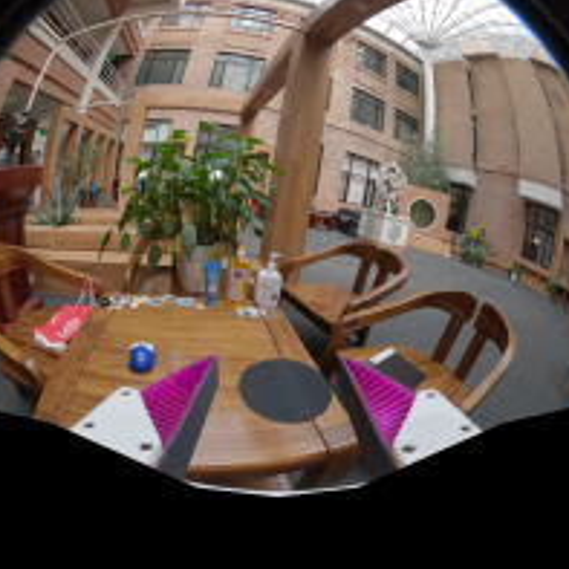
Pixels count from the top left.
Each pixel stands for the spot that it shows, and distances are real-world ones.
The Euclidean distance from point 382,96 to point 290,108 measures 8.6 meters.
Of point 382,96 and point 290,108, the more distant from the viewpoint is point 382,96.
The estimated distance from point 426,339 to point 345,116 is 8.0 meters.
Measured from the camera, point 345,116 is 7.0 meters away.
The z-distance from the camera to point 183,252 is 1.2 meters.
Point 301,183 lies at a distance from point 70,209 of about 2.9 meters.
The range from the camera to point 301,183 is 1.9 meters.
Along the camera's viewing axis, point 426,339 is 2.0 meters out.
